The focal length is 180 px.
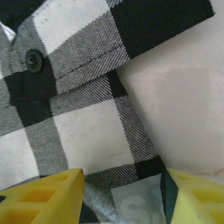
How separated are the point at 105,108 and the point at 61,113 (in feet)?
0.09

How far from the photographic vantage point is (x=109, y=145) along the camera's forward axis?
98 millimetres

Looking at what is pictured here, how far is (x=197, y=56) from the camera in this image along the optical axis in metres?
0.09

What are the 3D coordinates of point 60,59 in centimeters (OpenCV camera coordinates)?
(-2.7, -2.8, 9.6)

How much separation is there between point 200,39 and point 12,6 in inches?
3.92

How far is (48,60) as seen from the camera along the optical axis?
99 mm

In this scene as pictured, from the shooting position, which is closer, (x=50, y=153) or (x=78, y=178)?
(x=78, y=178)

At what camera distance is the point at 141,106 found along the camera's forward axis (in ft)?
0.33

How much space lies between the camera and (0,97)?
0.12 metres

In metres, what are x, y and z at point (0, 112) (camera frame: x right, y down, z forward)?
(-0.074, 0.000, 0.125)

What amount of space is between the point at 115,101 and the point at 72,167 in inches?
1.84

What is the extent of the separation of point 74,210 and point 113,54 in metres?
0.07

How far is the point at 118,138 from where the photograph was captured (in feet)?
0.32

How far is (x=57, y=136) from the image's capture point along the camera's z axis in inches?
4.32

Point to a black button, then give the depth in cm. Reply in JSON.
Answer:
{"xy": [33, 61], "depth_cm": 10.0}

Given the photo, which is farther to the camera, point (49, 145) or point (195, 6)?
point (49, 145)

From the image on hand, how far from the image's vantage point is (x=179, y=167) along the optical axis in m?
0.10
